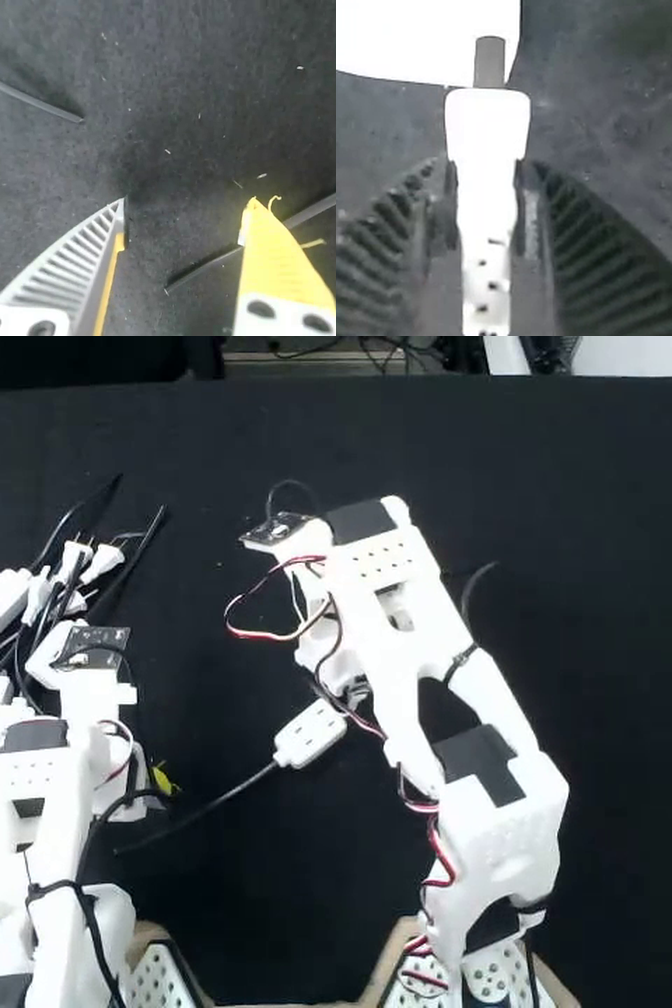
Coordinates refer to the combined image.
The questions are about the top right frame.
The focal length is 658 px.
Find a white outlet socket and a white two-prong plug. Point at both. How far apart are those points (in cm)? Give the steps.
White outlet socket: pixel (402, 5), depth ~ 13.0 cm
White two-prong plug: pixel (489, 144), depth ~ 12.5 cm
Gap across the image ~ 3.2 cm
Depth gap = 13.0 - 12.5 = 0.5 cm
Total distance = sqrt(gap across the image**2 + depth gap**2) = sqrt(3.2**2 + 0.5**2) = 3.2 cm
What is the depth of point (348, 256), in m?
0.101
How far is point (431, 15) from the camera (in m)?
0.130
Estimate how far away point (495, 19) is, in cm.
13.1
